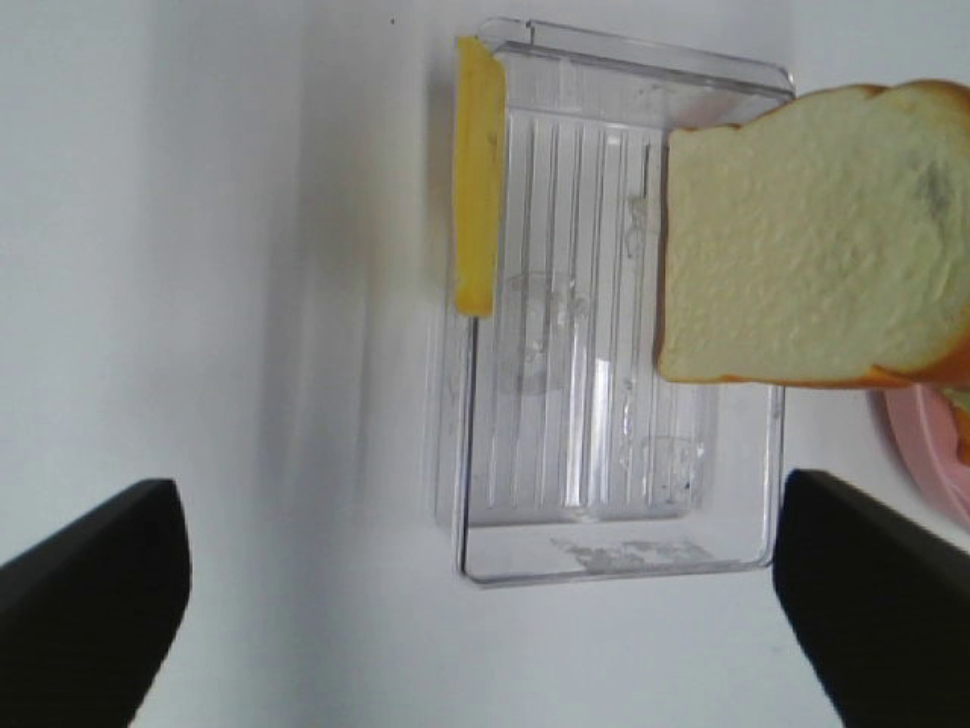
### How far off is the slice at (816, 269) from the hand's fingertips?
My estimate: 19.1 centimeters.

